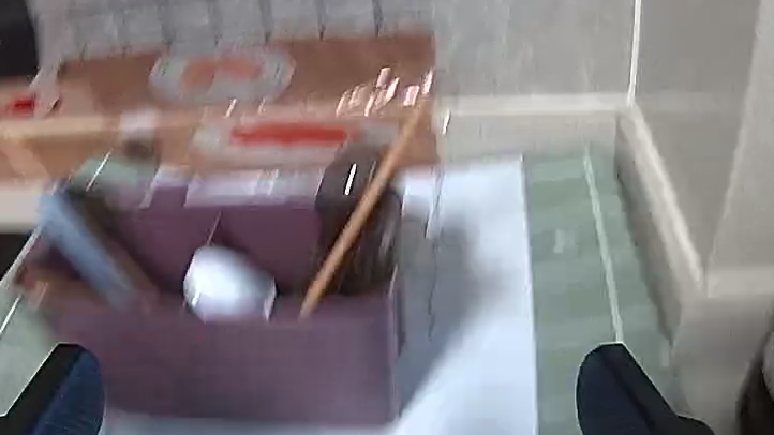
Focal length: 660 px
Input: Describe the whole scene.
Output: A purple open-topped box holds several items, including a rounded white object, a long thin wooden-looking stick, a dark object and a light blue object. It sits on a white sheet over a green tiled surface, with brown packaging behind it and a grey wall at the back. The picture is blurred, and two dark gripper tips show at the bottom.
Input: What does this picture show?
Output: It is a blurry view of a purple container filled with assorted items, standing on a white sheet near a wall, with two dark gripper tips in the foreground.
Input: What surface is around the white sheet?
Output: A green tiled surface
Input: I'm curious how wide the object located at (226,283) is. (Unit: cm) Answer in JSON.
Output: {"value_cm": 4.6}
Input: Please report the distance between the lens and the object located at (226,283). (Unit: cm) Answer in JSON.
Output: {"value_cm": 30.4}
